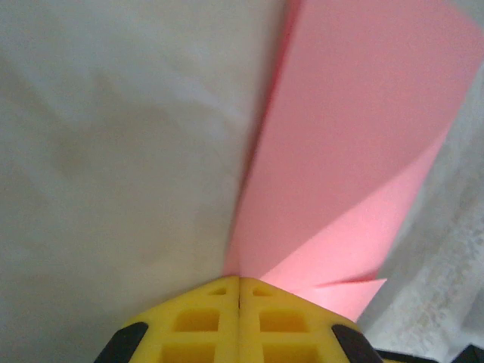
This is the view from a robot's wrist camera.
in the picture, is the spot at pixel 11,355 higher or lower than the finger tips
lower
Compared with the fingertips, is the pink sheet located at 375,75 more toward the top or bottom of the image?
top
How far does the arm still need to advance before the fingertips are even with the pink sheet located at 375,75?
1.4 inches
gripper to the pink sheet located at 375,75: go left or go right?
right
